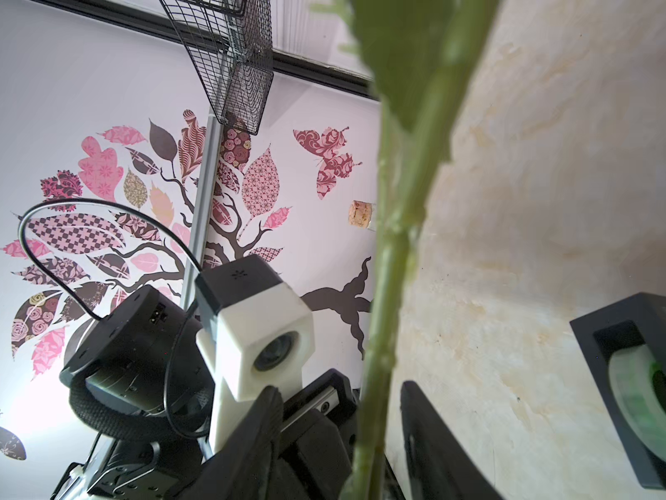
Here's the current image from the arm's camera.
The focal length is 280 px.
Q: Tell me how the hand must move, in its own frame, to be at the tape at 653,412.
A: Right by 144 mm; down by 36 mm; forward by 21 mm
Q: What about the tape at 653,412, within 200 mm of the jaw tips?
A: Yes
